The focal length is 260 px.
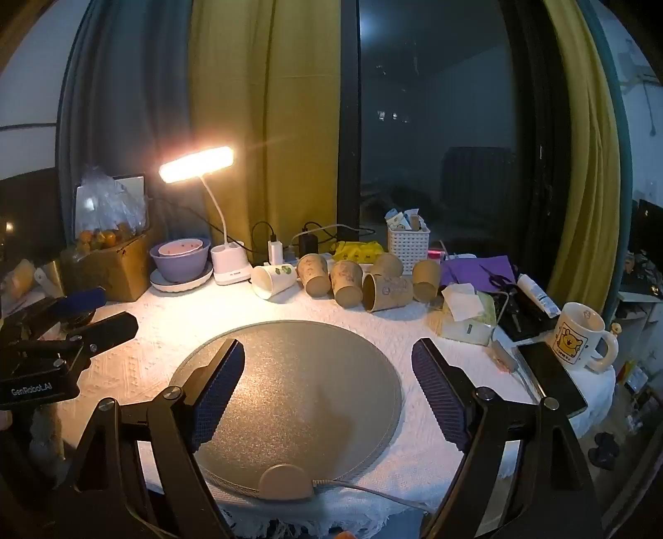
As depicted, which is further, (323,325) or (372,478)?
(323,325)

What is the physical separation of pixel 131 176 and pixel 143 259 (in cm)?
25.2

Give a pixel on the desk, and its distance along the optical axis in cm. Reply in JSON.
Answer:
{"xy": [137, 344], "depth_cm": 34.6}

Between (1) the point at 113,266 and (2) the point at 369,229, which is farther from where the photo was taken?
(2) the point at 369,229

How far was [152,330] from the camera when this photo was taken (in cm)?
38.9

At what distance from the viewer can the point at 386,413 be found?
26.2 centimetres

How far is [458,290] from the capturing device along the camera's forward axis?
0.407 m

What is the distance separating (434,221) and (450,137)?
0.994ft

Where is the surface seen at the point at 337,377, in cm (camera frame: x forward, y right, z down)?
(32.2, 1.1, 13.9)

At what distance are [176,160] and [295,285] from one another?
14.76 inches

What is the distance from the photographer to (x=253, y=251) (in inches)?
24.25

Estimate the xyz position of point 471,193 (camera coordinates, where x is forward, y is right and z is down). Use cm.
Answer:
(80.4, 52.5, -28.9)

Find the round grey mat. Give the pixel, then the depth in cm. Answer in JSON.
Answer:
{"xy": [298, 385], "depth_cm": 30.5}

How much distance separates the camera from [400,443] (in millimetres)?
225

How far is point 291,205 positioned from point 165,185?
0.364 m

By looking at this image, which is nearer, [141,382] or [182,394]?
[182,394]

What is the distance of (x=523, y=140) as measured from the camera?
2.473ft

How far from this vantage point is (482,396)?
0.069 meters

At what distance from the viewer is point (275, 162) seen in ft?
1.855
